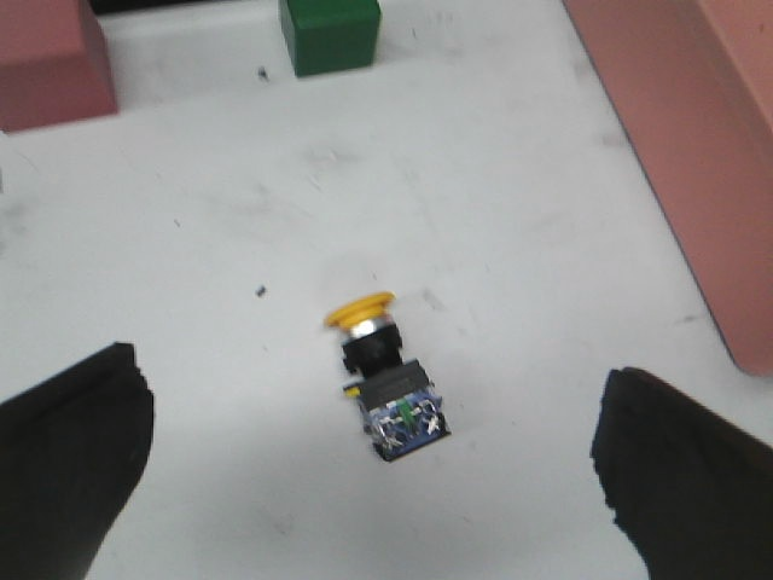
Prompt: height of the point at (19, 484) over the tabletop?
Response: 9.1 inches

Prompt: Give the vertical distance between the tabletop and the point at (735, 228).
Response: 1.7 inches

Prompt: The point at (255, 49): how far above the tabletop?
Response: 0.0 inches

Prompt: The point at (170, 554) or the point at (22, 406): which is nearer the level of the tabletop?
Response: the point at (170, 554)

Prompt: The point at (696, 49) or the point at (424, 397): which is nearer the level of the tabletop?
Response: the point at (424, 397)

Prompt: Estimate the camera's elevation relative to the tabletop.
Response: 12.0 inches

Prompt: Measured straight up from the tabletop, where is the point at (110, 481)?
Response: 8.5 inches

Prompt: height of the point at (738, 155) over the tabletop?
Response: 2.6 inches

